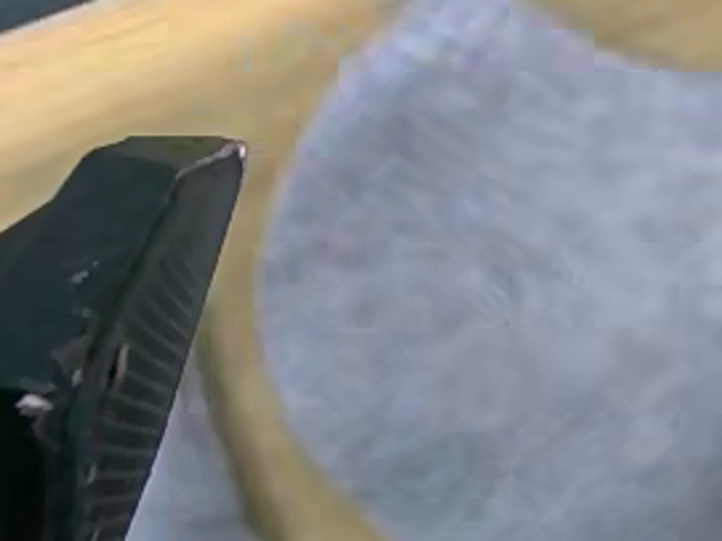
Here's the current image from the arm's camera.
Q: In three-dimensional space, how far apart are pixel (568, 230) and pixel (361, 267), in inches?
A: About 1.3 inches.
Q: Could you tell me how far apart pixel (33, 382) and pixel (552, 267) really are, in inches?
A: About 4.1 inches.
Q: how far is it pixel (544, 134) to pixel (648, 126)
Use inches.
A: About 0.7 inches.
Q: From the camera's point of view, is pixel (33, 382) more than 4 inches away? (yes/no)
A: No.
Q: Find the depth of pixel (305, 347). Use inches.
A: About 6.2 inches.
